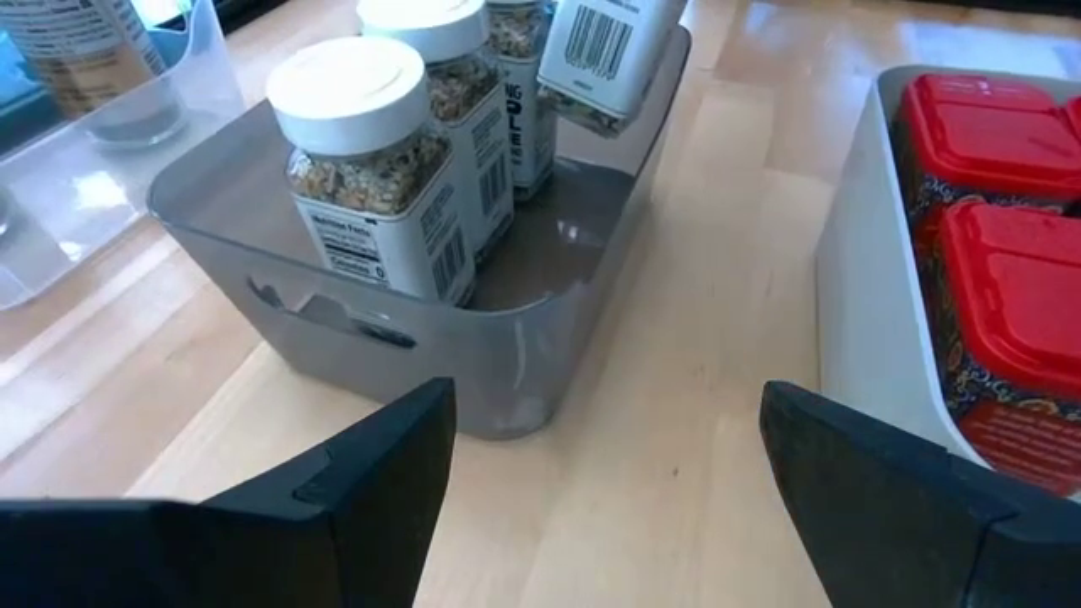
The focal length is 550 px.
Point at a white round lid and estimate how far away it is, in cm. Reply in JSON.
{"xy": [347, 90], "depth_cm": 15.1}
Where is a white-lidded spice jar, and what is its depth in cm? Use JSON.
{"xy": [369, 171], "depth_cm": 16.3}
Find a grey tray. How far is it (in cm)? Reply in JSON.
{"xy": [369, 338], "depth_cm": 16.7}
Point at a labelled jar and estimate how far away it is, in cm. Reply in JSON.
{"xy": [534, 166], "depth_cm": 26.6}
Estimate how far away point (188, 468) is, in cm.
19.4
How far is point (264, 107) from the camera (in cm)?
20.2
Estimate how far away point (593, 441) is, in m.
0.201
